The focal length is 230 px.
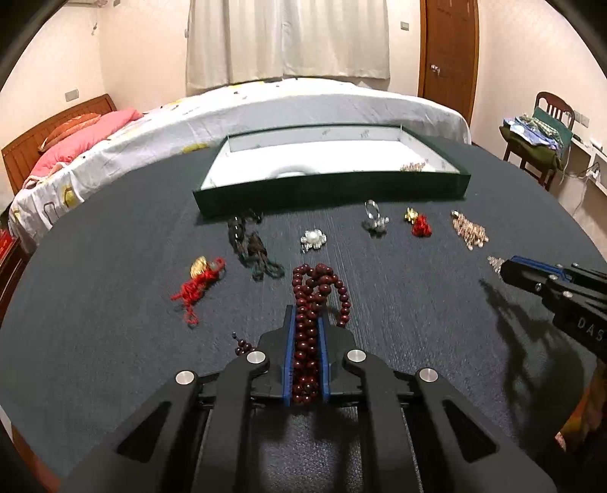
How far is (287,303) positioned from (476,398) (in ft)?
0.48

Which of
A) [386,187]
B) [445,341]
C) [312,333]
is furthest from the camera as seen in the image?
[386,187]

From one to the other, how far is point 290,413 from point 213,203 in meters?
0.20

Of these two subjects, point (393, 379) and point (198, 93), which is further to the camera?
point (198, 93)

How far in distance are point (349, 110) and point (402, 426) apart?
634 mm

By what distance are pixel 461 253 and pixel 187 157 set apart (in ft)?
1.75

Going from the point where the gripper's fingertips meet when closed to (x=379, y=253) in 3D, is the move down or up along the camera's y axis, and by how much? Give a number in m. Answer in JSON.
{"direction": "up", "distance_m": 0.035}

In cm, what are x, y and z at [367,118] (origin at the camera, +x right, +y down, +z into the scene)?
(16.0, -36.0, 52.7)

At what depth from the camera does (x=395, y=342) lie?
13.2cm

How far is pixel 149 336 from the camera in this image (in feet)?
0.45

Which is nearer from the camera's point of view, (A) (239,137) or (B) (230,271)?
(B) (230,271)

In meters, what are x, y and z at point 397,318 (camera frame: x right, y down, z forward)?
(0.061, 0.043, 0.144)

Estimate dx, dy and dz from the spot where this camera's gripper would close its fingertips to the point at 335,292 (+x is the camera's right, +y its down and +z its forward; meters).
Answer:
(0.021, -0.007, 0.030)

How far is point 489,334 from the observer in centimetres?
12.4

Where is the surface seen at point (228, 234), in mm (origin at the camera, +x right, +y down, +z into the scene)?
(-75, -19, 215)

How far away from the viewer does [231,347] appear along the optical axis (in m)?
0.14

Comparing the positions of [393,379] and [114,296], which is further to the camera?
[114,296]

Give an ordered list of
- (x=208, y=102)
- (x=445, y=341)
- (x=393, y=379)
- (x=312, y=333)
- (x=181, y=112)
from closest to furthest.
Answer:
(x=393, y=379) → (x=312, y=333) → (x=445, y=341) → (x=181, y=112) → (x=208, y=102)

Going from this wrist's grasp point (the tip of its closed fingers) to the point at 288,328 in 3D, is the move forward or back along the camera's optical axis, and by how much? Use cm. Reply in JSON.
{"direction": "back", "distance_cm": 3.2}

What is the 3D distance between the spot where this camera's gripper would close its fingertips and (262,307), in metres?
0.04

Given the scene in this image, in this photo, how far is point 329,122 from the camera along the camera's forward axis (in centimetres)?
52.5

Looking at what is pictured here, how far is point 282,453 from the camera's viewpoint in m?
0.09

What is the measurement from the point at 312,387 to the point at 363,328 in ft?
0.19

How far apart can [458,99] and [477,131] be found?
46.9cm

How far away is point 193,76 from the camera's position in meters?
1.29

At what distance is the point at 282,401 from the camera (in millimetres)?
63

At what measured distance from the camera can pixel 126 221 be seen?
0.25 meters
